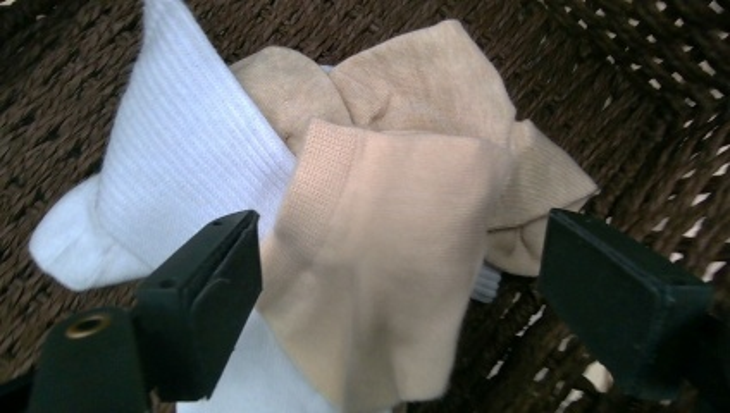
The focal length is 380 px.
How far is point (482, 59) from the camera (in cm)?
14.6
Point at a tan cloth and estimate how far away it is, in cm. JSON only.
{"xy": [433, 181], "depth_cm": 11.1}
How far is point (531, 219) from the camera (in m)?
0.148
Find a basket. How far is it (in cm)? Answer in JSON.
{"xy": [612, 64], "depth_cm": 17.8}
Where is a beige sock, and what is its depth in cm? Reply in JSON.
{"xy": [374, 245], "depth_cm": 11.3}
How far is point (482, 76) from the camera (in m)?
0.145
